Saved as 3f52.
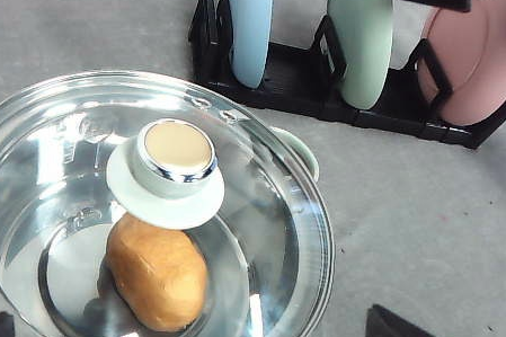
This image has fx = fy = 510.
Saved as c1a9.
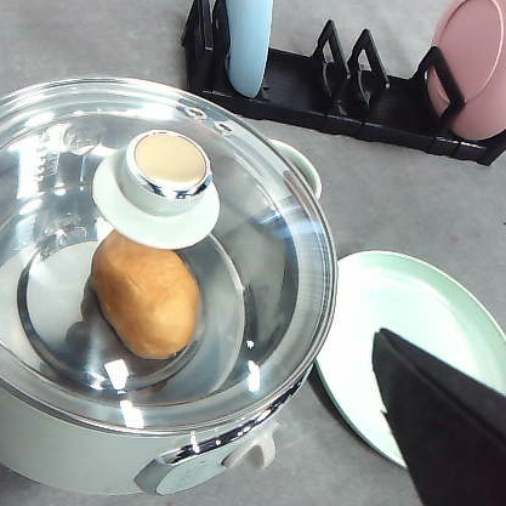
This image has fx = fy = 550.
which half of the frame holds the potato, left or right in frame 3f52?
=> Left.
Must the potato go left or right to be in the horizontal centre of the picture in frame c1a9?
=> Right.
